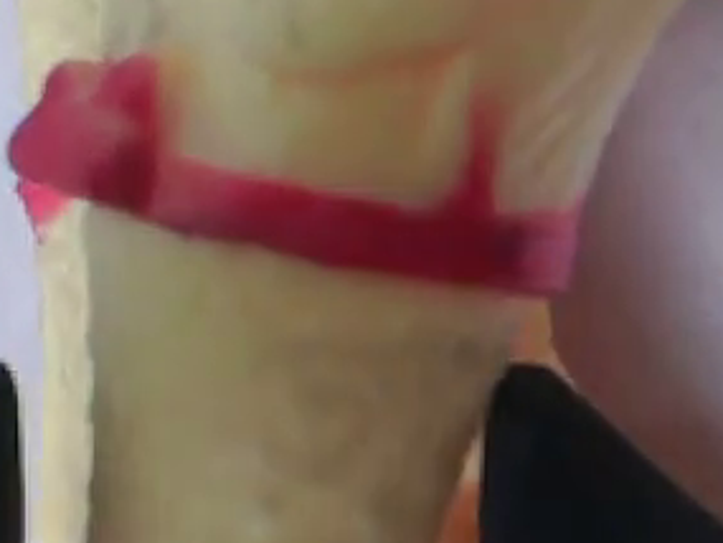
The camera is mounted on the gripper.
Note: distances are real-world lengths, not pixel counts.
<question>Point 52,480 and point 214,1: distance?</question>
<answer>9.1 centimetres</answer>
<question>Which of point 683,209 and point 97,445 is the camera farther from?</question>
<answer>point 683,209</answer>
<question>Give me the depth of point 612,323.</question>
<answer>18.2 centimetres</answer>
<question>What's the range from the camera to point 52,480?</question>
<answer>16.5 centimetres</answer>
<question>I need to know: is point 143,219 over 4.8 centimetres from the camera? Yes or no?</question>
<answer>yes</answer>
